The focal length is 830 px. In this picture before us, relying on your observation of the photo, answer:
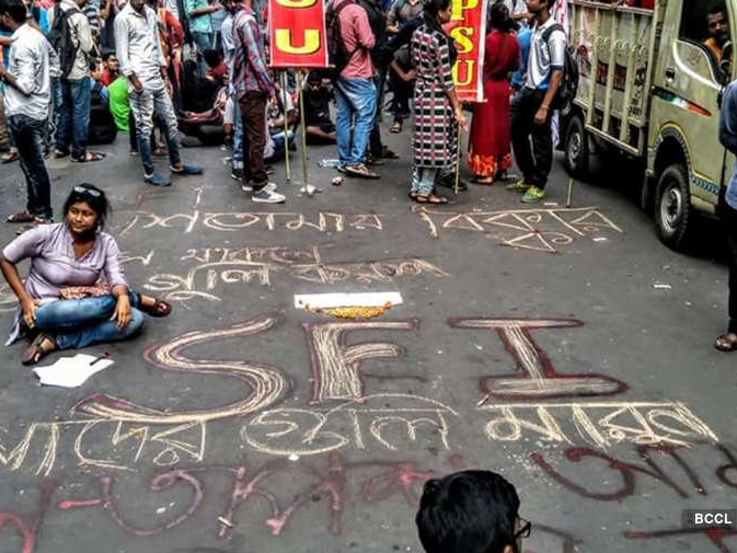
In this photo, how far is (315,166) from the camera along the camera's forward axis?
922 centimetres

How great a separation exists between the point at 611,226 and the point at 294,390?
3852 mm

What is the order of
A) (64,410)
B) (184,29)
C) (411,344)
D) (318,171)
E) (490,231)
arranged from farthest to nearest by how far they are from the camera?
1. (184,29)
2. (318,171)
3. (490,231)
4. (411,344)
5. (64,410)

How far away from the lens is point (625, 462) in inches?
147

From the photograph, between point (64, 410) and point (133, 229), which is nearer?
point (64, 410)

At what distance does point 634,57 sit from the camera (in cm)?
708

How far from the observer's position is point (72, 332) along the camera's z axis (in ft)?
15.9

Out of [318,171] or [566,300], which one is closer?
[566,300]

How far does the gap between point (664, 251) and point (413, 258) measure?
6.48 ft

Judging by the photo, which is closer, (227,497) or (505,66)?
(227,497)

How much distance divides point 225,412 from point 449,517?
2.42m

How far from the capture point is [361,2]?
908cm

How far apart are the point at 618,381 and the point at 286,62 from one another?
4.67 m

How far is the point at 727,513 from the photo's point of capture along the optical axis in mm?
3389

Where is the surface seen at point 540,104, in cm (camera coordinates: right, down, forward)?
(156, -156, 757)

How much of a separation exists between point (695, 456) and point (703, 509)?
1.34ft

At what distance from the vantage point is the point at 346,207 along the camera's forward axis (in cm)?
769

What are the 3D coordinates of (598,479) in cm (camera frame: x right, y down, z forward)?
(100, 88, 362)

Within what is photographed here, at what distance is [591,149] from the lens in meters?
8.47

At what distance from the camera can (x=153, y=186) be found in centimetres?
839

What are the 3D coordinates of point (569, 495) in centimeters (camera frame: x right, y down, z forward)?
(85, 92, 351)

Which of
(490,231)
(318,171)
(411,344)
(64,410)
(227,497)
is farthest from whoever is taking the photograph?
(318,171)

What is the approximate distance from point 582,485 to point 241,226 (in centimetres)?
434
